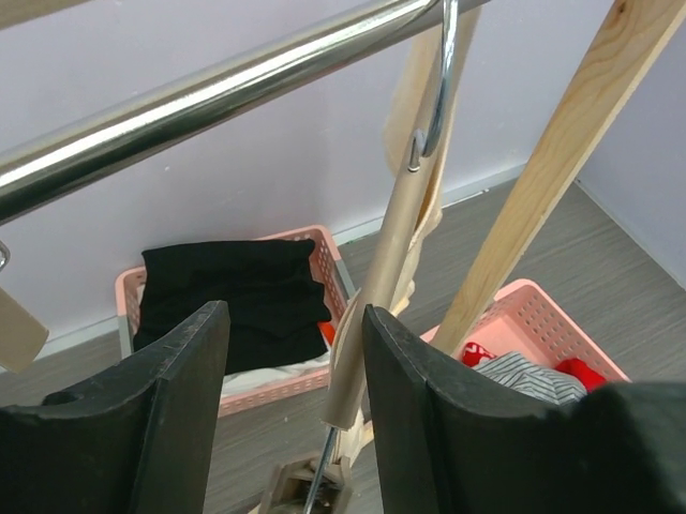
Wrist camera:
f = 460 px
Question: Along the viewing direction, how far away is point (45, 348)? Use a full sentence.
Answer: Along the camera's viewing axis, point (45, 348) is 0.609 metres out.

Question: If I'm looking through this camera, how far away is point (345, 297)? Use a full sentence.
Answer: Seen from the camera, point (345, 297) lies at a depth of 0.608 metres.

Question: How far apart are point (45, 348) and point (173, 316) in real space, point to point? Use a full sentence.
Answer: A straight line from point (45, 348) to point (173, 316) would be 0.205 metres long.

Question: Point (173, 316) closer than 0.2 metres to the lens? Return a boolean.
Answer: False

